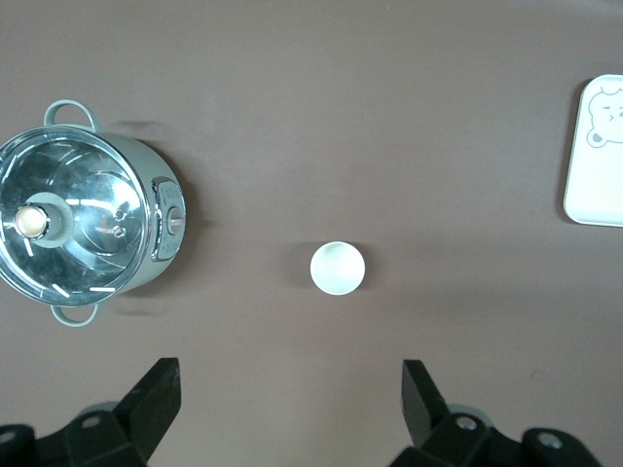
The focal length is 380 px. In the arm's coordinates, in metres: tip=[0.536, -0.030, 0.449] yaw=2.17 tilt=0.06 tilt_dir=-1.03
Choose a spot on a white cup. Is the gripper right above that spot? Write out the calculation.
White cup: pixel (338, 267)
Going straight down, the gripper lands at: (323, 259)
Error right in the image ≈ 0.021 m
Error up in the image ≈ -0.012 m
Image right, in the arm's axes = (cos(yaw), sin(yaw)) = (cos(2.17), sin(2.17)) = (-0.564, 0.826)
Image up, in the arm's axes = (-sin(yaw), cos(yaw)) = (-0.826, -0.564)
Move = error right * image right + error up * image up = 0.021 * (-0.564, 0.826) + (-0.012) * (-0.826, -0.564) = (-0.002, 0.024) m
Target = tip + move = (0.536, -0.030) + (-0.002, 0.024) = (0.534, -0.006) m
Distance to move = sqrt((-0.002)^2 + 0.024^2) = 0.024 m
Lined up (within 0.02 m)? 0.024 >= 0.02, so no
